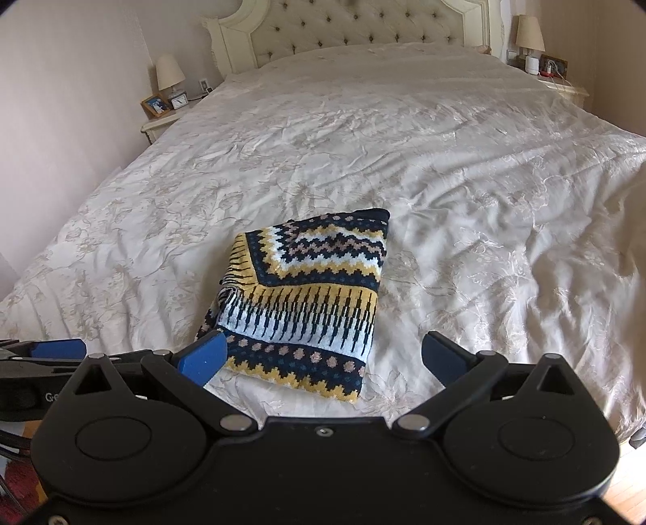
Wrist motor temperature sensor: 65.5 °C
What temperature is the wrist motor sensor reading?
65.5 °C
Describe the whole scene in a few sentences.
A large bed with a shiny, pale bedspread and a tufted cream headboard fills most of the room, with a nightstand and lamp on each side. A folded patterned cloth item in navy, yellow and white lies on the bed. Black gripper parts with blue pads at the left are visible along the bottom of the view.
Is the tufted cream headboard at (363, 28) nearer the camera than the spot at pixel (436, 306) is?
no
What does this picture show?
It shows a folded, patterned knit-looking item lying on a bed with a pale bedspread, seen from behind a black gripper.
